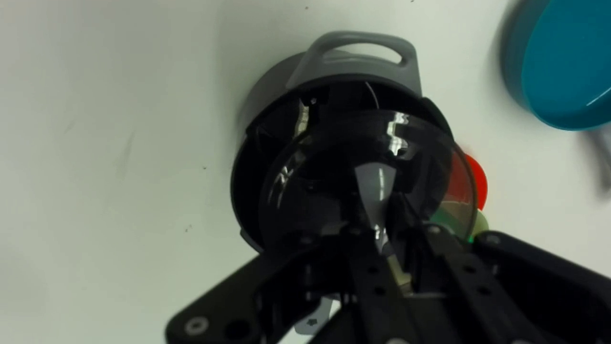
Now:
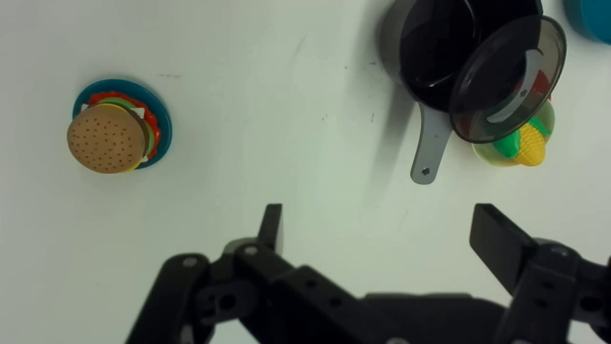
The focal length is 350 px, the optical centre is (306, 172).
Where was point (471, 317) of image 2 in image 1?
on the gripper
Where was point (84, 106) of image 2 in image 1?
out of view
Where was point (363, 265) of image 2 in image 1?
out of view
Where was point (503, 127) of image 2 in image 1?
hidden
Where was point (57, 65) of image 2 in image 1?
out of view
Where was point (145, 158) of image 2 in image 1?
out of view
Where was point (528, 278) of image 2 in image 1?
on the gripper
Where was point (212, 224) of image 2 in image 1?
out of view
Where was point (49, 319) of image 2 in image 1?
out of view
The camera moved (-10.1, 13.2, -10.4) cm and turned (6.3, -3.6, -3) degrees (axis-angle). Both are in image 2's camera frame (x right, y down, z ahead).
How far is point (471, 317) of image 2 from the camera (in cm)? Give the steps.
Match in image 1: it moves with the camera, so can't triangulate
Depth ~ 8.8 cm
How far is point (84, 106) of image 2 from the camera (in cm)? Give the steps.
Match in image 1: out of view, so can't triangulate
Depth ~ 34.3 cm
